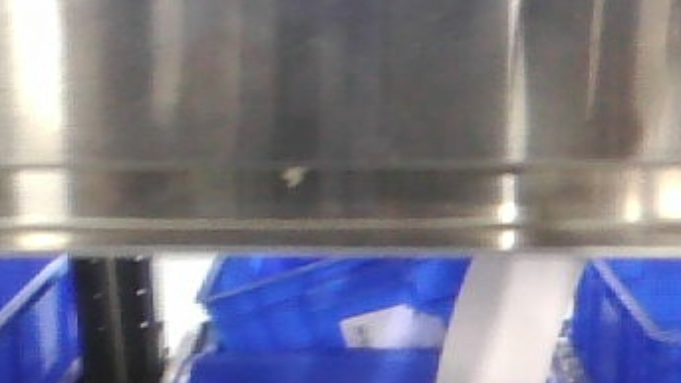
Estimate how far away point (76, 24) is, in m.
0.322
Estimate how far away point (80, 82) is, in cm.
32.6
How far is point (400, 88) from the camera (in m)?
0.324
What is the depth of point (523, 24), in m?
0.316
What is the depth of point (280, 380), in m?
0.949
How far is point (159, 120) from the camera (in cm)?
32.9
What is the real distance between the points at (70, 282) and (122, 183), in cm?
92.3
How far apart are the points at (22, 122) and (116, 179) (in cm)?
4.6
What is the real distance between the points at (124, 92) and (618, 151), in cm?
16.6
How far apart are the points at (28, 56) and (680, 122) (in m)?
0.217
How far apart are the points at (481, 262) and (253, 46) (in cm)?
64.5
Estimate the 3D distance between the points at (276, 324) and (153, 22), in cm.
68.3
